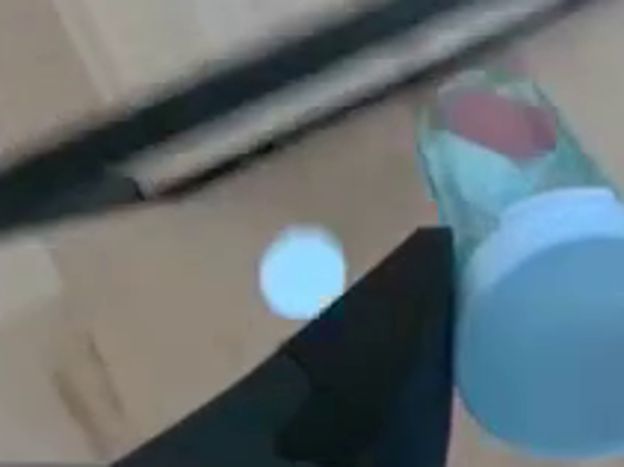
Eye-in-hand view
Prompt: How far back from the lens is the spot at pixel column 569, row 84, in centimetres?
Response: ~34.7cm

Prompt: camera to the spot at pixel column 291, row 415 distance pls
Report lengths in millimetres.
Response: ~68mm

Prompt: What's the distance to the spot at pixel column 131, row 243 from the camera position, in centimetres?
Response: ~36.8cm

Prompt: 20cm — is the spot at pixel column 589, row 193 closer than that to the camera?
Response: yes

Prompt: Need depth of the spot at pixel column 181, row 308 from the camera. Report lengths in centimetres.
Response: ~36.9cm

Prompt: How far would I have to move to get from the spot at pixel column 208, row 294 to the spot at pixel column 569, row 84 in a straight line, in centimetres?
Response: ~15.4cm

